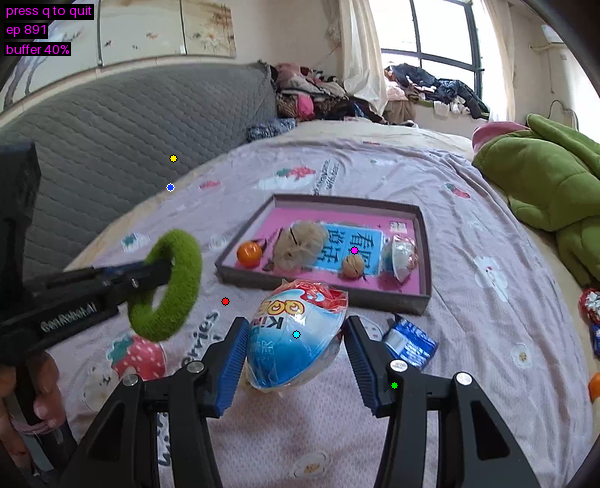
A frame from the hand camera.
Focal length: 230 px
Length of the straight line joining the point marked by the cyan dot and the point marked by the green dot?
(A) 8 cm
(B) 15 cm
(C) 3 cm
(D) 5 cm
(D)
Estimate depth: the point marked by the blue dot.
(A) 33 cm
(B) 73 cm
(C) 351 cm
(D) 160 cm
(B)
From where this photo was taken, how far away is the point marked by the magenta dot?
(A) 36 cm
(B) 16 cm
(A)
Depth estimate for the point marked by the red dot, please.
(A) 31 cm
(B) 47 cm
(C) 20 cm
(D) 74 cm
(A)
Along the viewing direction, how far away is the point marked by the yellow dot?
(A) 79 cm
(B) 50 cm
(A)
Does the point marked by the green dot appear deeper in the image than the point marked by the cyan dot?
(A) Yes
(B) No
(B)
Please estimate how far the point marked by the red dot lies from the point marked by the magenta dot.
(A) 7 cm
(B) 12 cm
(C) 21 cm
(C)
